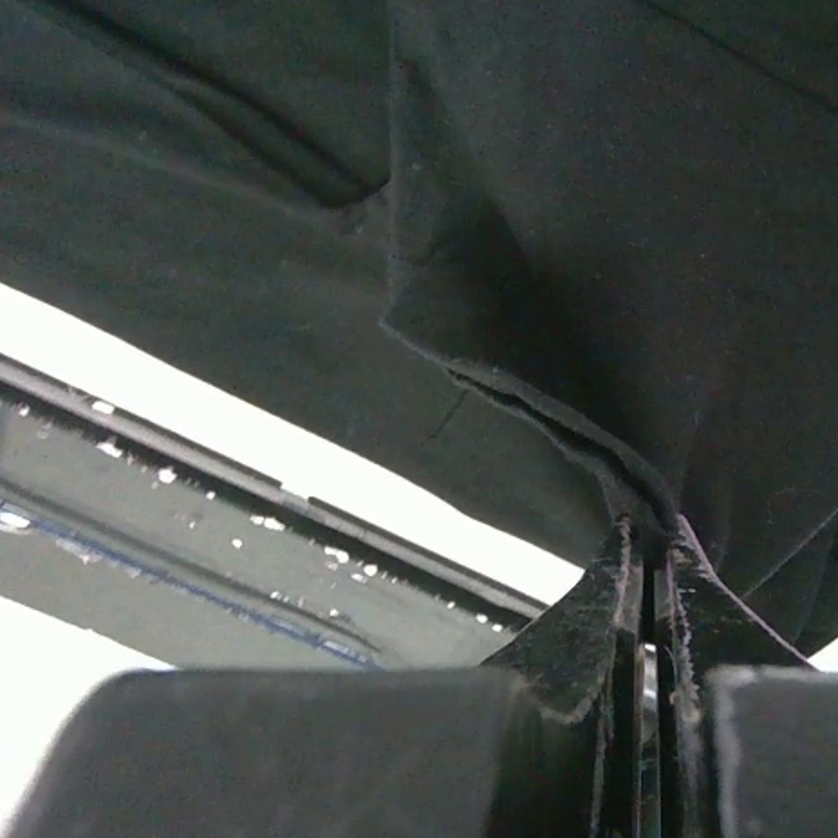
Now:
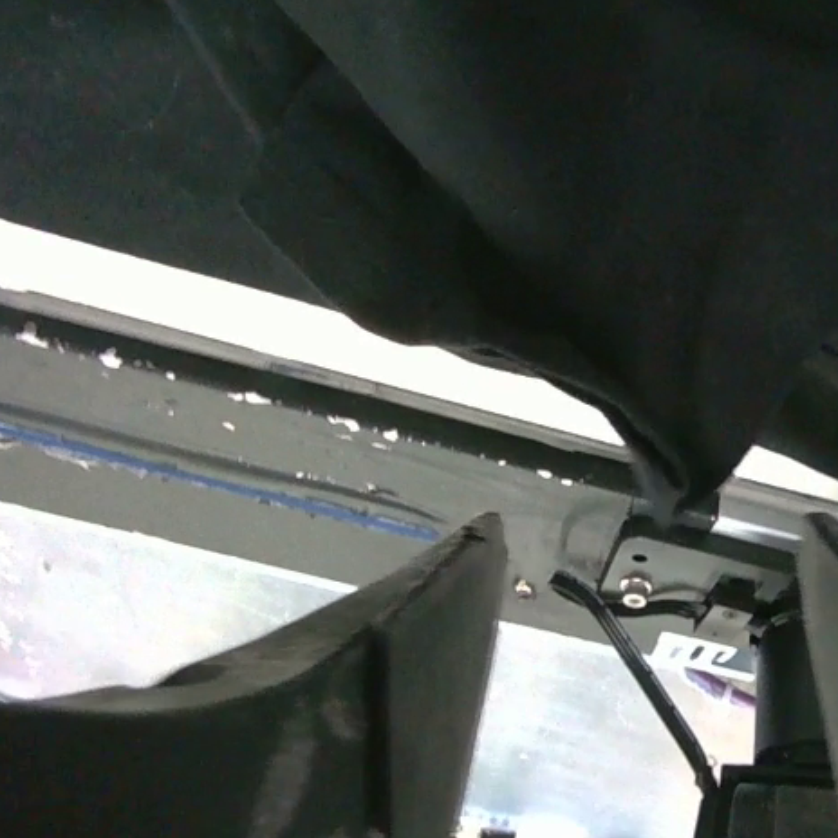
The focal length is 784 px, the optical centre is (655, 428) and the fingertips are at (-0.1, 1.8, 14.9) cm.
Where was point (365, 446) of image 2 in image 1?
[345, 577]
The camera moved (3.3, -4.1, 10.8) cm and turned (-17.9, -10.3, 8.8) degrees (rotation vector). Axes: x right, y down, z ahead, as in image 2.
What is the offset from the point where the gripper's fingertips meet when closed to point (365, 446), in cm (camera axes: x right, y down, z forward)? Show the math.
Same point in image 1: (345, 577)
Lens distortion: small
Without the rotation = (345, 577) rotated by (17.9, 10.3, -8.8) degrees = (509, 361)
Shift in x = 509 - 365 = 144 px
Pixels from centre = 509 - 655 = -146 px
Depth = (focal length * move right - pixels from centre * move ahead) / shift = (784 * 3.3 - (-146) * 10.8) / 144 = (2587.2 - (-1576.8)) / 144 = 4164 / 144 = 28.9 cm
Right of the camera = (x - centre x) * depth / focal length = (365 - 655) * 28.9 / 784 = -10.7 cm
Down from the camera = (y - centre y) * depth / focal length = (446 - 428) * 28.9 / 784 = 0.7 cm
From the fingertips = (right, down, depth) - fingertips = (-10.7, 0.7, 28.9) - (-0.1, 1.8, 14.9) = (-10.6, -1.1, 14.0) cm
Between the fingers? no
